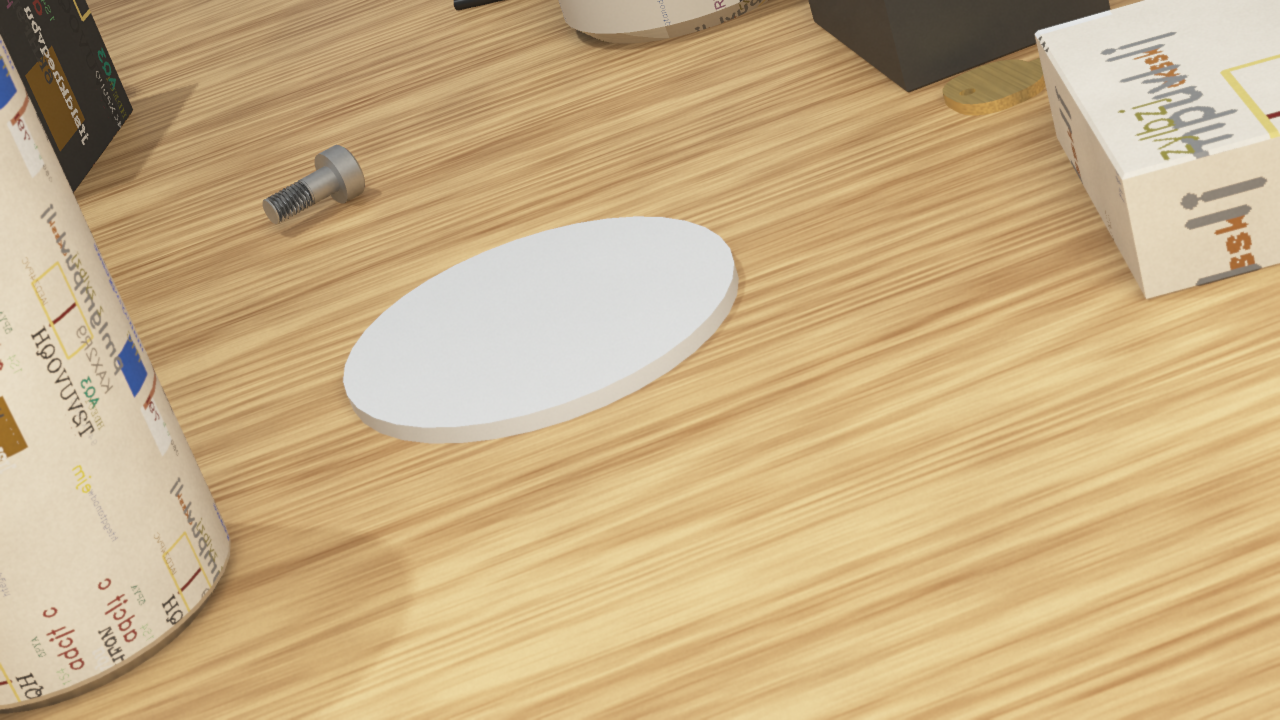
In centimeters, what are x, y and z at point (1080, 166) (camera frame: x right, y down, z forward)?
(9.4, -4.1, 44.2)

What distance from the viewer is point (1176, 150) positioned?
38.7 cm

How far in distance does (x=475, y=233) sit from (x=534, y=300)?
0.06 metres

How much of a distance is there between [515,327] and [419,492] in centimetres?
5.8

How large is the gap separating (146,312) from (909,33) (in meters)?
0.21

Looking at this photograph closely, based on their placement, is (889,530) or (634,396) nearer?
(889,530)

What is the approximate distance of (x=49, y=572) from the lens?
0.37 metres

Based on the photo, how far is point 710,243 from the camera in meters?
0.47

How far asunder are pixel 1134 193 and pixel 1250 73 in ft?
0.14

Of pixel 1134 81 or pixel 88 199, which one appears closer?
pixel 1134 81

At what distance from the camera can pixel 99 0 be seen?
0.87m

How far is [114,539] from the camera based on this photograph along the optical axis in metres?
0.38

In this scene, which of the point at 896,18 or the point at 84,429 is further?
the point at 896,18

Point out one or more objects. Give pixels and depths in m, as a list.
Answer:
- key (994, 87): 0.501 m
- bolt (319, 185): 0.563 m

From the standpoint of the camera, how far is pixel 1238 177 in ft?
1.26

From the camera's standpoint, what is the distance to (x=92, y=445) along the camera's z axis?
14.56 inches

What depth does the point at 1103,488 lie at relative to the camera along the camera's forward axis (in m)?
0.35

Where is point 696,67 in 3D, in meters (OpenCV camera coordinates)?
(0.016, -0.083, 0.584)
